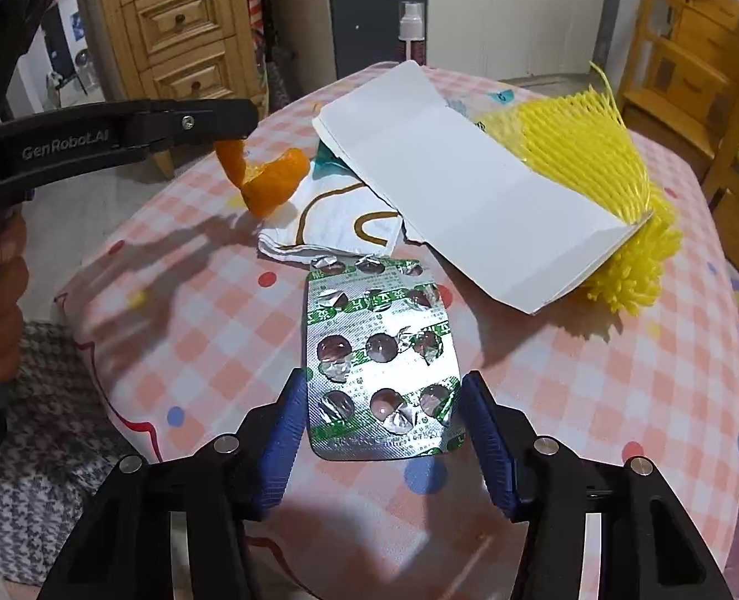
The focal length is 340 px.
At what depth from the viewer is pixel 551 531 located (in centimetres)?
4.6

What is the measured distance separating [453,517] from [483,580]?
28 millimetres

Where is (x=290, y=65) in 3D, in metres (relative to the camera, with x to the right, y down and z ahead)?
(-0.319, -0.909, 1.080)

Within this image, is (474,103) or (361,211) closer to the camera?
(361,211)

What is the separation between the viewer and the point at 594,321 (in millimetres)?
139

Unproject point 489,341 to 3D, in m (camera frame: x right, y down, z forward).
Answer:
(0.051, 0.018, 0.138)

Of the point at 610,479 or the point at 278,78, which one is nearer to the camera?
the point at 610,479

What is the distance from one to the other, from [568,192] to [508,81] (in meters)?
1.668

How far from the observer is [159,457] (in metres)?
0.113

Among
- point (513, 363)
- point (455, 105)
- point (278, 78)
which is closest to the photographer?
point (513, 363)

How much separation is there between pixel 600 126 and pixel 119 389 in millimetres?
329

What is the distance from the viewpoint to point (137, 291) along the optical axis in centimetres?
16.5

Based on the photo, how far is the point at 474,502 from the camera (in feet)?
0.328

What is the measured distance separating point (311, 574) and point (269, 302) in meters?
0.117

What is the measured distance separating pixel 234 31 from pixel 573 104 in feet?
3.507

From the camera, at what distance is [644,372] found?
0.120 meters

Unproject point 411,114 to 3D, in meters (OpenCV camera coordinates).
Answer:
(0.026, -0.121, 0.200)

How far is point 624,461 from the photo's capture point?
0.323ft

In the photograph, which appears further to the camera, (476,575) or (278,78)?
(278,78)

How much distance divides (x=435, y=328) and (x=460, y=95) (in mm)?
290

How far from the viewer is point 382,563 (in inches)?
3.54

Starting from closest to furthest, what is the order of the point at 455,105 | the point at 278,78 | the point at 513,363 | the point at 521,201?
the point at 513,363 < the point at 521,201 < the point at 455,105 < the point at 278,78

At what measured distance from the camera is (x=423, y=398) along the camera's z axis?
0.119 metres
